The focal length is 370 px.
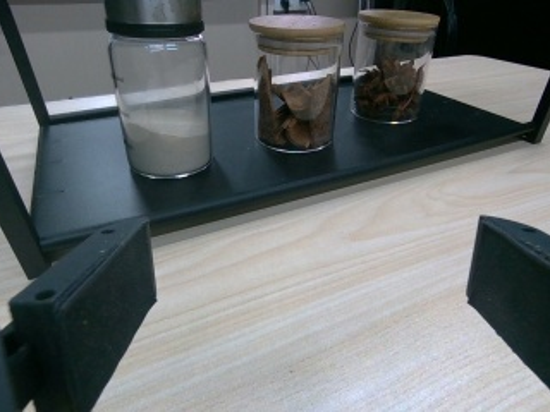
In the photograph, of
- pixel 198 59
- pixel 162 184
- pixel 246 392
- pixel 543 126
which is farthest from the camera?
pixel 543 126

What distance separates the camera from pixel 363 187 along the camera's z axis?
26.0cm

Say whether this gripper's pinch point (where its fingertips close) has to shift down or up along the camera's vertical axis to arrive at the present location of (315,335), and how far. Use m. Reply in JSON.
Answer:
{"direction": "down", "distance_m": 0.047}

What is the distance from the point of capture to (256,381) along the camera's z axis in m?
0.139

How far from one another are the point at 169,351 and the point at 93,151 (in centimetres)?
18.8

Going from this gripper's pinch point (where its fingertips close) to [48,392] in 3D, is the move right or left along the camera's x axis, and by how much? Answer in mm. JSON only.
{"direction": "left", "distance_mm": 50}

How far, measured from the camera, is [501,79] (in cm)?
50.9

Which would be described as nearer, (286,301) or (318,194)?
(286,301)

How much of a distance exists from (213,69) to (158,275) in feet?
5.162

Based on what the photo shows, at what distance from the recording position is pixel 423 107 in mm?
377

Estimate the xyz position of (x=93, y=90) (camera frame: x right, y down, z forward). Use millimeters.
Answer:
(-711, -456, 1471)

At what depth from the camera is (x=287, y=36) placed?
239mm

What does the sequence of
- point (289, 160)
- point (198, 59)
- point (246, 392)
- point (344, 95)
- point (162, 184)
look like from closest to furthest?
point (246, 392) → point (198, 59) → point (162, 184) → point (289, 160) → point (344, 95)

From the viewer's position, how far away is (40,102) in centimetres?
31.9

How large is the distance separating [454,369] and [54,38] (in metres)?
1.600

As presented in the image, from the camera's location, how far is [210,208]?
0.215 m

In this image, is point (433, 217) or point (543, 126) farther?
point (543, 126)

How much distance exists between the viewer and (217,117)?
34.5cm

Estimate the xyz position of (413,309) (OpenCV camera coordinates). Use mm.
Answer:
(63, 47, 168)

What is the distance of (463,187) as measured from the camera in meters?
0.260

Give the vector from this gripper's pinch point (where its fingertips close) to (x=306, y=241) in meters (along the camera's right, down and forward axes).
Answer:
(0.006, 0.012, 0.096)

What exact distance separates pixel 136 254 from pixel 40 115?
0.301m

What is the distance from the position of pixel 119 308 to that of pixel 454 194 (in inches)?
9.17

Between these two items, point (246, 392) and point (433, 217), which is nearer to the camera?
point (246, 392)

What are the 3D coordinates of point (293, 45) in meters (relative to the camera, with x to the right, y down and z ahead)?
(0.012, -0.105, 0.243)

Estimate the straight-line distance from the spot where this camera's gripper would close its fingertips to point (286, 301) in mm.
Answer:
70

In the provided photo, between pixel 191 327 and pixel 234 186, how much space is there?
0.348 ft
